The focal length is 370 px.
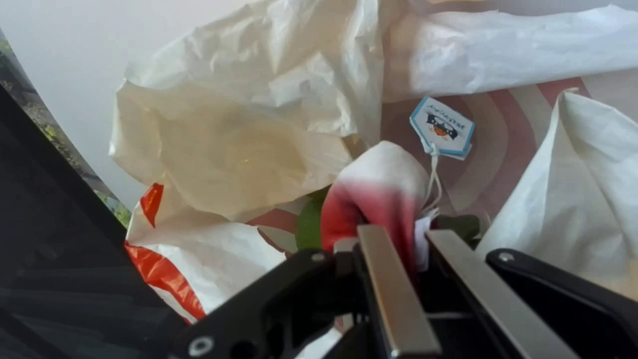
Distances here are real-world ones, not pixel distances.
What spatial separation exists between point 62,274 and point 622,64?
4.111ft

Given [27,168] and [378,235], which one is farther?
[27,168]

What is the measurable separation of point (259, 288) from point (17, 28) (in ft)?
1.723

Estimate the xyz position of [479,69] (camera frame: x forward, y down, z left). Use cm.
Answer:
(23.5, -7.2, -10.2)

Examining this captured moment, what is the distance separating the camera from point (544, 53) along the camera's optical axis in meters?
0.212

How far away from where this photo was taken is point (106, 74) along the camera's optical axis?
0.424 meters

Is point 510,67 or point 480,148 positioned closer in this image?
point 510,67

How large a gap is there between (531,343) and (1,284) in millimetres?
1230

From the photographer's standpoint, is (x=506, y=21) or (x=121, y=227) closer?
(x=506, y=21)

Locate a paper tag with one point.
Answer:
(442, 127)

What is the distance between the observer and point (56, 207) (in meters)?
0.999

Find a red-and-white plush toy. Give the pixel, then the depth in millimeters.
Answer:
(381, 164), 153 millimeters

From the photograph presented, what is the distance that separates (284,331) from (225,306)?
0.019 metres

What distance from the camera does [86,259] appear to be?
3.481 ft

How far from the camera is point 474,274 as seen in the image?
0.341 ft

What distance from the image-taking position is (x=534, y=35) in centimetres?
21.2

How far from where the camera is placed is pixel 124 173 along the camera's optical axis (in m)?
0.557

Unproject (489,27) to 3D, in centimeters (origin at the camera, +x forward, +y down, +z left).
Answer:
(22.4, -9.4, -10.3)

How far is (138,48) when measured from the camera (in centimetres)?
37.6
